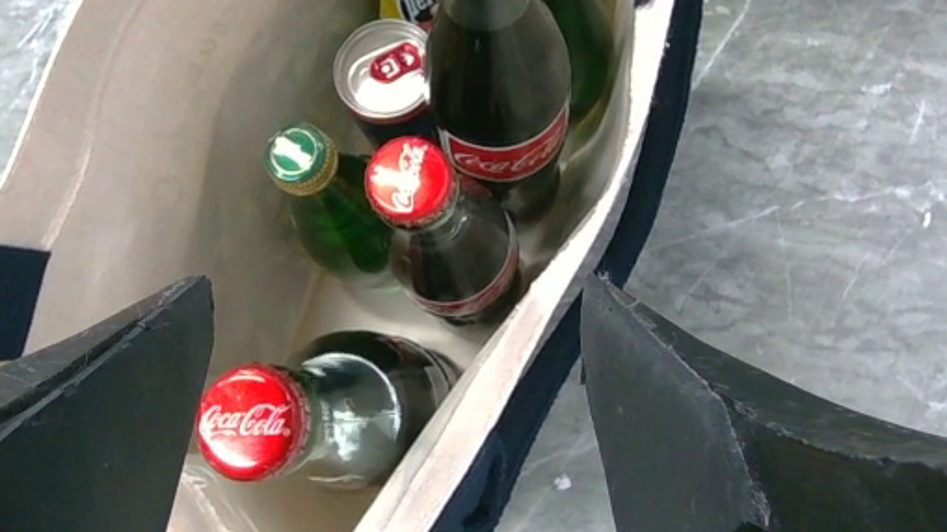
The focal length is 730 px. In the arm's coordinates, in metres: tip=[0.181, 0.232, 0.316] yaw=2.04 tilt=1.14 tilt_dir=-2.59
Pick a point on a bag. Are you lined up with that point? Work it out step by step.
Bag: pixel (127, 101)
Where the gripper would land, going straight down: (504, 364)
Offset right in the image ≈ -0.125 m
Offset up in the image ≈ 0.088 m
Image right, in the arm's axes = (cos(yaw), sin(yaw)) = (cos(2.04), sin(2.04)) = (-0.452, 0.892)
Image up, in the arm's axes = (-sin(yaw), cos(yaw)) = (-0.892, -0.452)
Move = offset right × image right + offset up × image up = -0.125 × (-0.452, 0.892) + 0.088 × (-0.892, -0.452) = (-0.022, -0.151) m
Goal = tip + move = (0.181, 0.232) + (-0.022, -0.151) = (0.159, 0.081) m
Distance to move = √((-0.022)² + (-0.151)²) = 0.153 m
Lined up (within 0.02 m)? 0.153 ≥ 0.02, so no
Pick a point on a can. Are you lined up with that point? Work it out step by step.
Can: pixel (382, 79)
Where the gripper would land, going straight down: (504, 364)
Offset right in the image ≈ -0.046 m
Offset up in the image ≈ 0.129 m
Image right, in the arm's axes = (cos(yaw), sin(yaw)) = (cos(2.04), sin(2.04)) = (-0.452, 0.892)
Image up, in the arm's axes = (-sin(yaw), cos(yaw)) = (-0.892, -0.452)
Move = offset right × image right + offset up × image up = -0.046 × (-0.452, 0.892) + 0.129 × (-0.892, -0.452) = (-0.094, -0.099) m
Goal = tip + move = (0.181, 0.232) + (-0.094, -0.099) = (0.087, 0.133) m
Distance to move = √((-0.094)² + (-0.099)²) = 0.137 m
Lined up (within 0.02 m)? 0.137 ≥ 0.02, so no
